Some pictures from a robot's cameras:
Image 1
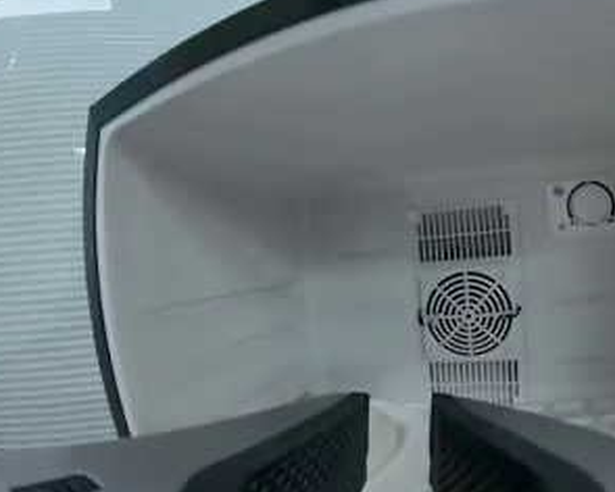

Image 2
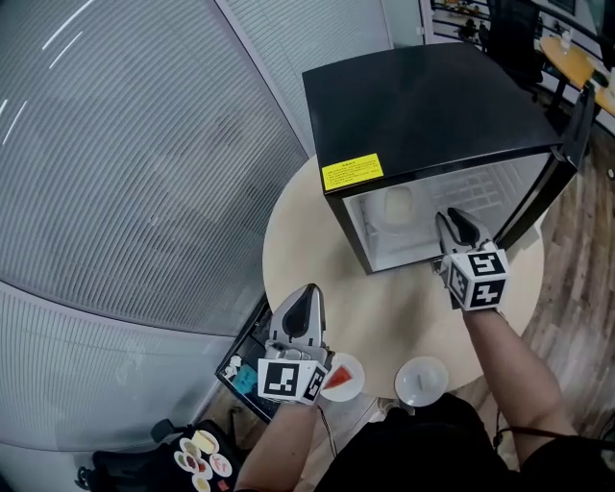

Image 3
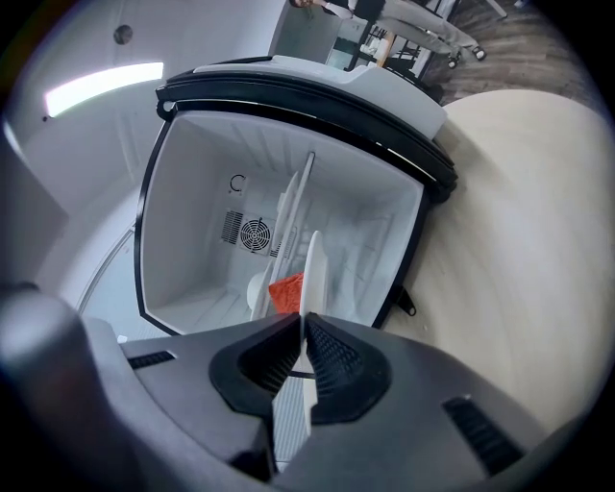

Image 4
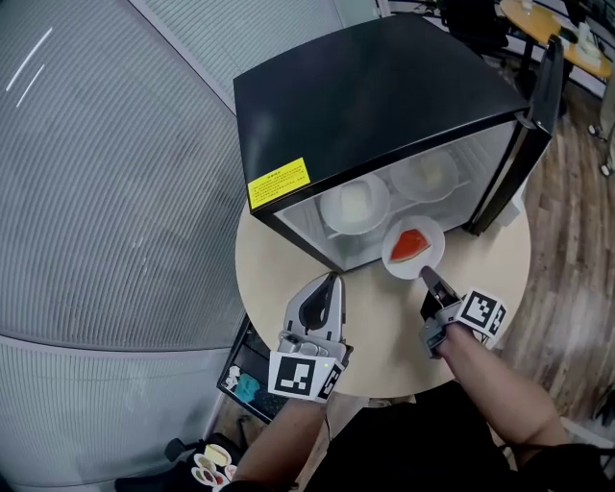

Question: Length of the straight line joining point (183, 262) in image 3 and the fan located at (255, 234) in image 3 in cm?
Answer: 19.3

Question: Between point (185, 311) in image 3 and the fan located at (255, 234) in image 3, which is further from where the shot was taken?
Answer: fan located at (255, 234) in image 3

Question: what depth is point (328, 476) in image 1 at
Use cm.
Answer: 8.3

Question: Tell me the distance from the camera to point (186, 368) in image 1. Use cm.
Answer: 22.2

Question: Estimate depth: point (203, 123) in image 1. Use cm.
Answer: 16.8

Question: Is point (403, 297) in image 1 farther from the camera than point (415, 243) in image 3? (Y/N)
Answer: Y

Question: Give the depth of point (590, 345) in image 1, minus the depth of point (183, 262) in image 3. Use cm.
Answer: -8.4

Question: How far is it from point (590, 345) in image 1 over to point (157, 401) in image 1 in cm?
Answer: 35.2

